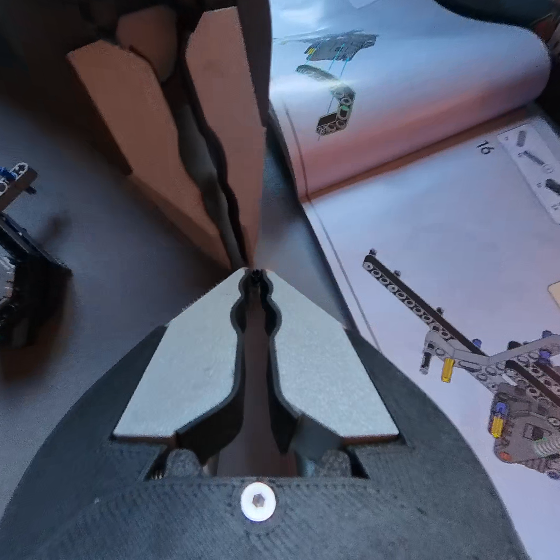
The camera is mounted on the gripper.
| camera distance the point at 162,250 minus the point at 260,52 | 4.5 centimeters |
